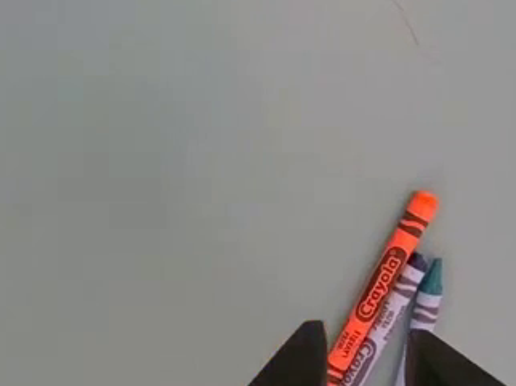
For the arm to point straight at the orange crayon, its up/down shift in the gripper's own frame is 0.4 inches up.
For the fingers to line up with the orange crayon, the hand should shift 1.0 inches right.
The orange crayon lies at roughly 7.2 inches from the camera.
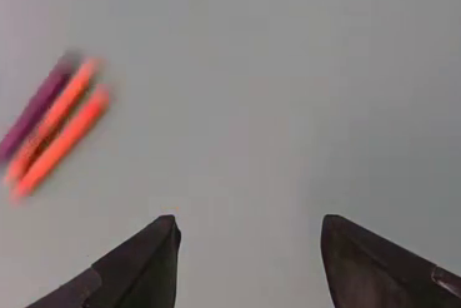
For the arm to point straight at the purple crayon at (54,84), its up/down shift in the gripper's own frame is 0.8 inches up.
For the fingers to line up with the purple crayon, the hand should shift 4.2 inches left.
The purple crayon lies at roughly 9.6 inches from the camera.
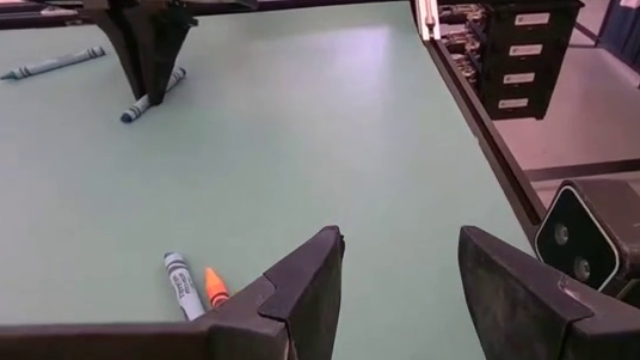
For the arm to point straight at the orange crayon, its up/down shift in the gripper's own frame is 2.2 inches down.
For the fingers to line up with the orange crayon, the hand should shift 3.2 inches left.
The orange crayon lies at roughly 7.1 inches from the camera.
